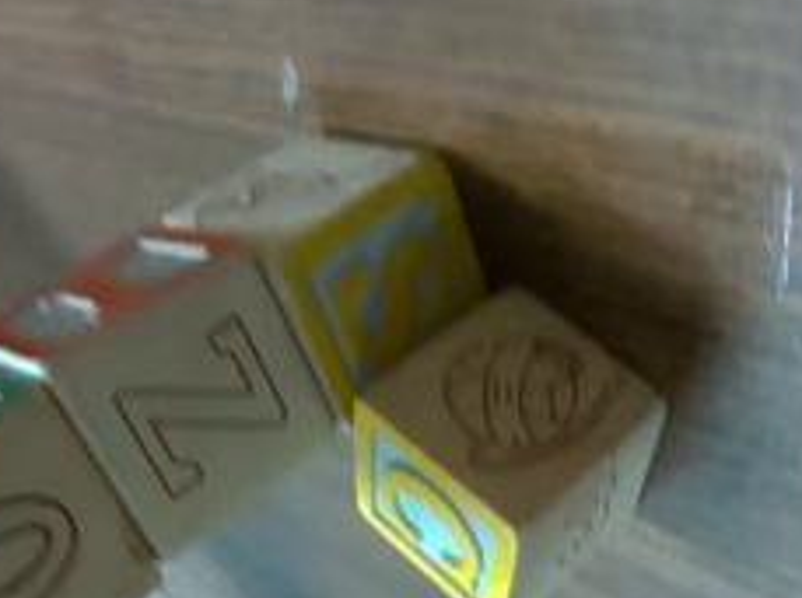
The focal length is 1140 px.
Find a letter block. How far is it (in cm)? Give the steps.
Position in the image: (506, 424)
Endpoints: (404, 551), (596, 347)
Size in pixels = √((596 - 404)² + (551 - 347)²) = 280 px
Real size ≈ 3.8 cm
Distance = focal length × real size / size in pixels = 1140 × 3.8 / 280 = 15.5 cm
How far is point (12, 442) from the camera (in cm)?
12.5
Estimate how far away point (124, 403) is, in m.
0.133
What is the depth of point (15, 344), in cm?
13.4
